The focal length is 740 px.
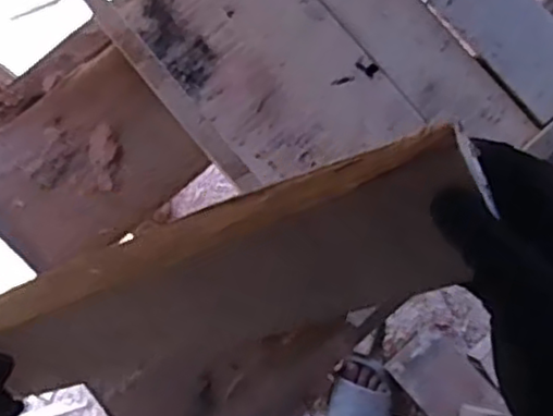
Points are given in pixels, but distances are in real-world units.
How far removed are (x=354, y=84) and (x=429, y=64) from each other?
86 mm

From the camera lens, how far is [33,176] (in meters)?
0.811

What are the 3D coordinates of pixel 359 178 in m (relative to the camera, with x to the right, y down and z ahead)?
(0.044, -0.016, 0.386)

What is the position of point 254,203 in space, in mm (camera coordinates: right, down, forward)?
(-11, -3, 424)

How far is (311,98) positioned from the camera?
78.0cm

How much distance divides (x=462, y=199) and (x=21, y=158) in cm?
58.5

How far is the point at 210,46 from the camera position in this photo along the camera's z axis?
801mm

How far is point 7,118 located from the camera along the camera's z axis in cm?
84.5

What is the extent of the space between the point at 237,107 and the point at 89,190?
0.572 feet

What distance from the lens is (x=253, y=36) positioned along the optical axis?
2.624 feet

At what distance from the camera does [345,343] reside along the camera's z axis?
29.09 inches

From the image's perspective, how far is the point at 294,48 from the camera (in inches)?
31.33

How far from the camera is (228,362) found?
2.432ft

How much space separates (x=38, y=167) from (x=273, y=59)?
10.60 inches

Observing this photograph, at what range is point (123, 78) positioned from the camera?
0.813m

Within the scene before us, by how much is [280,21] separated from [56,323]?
428mm

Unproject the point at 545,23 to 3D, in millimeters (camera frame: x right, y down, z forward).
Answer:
(299, -205, 780)
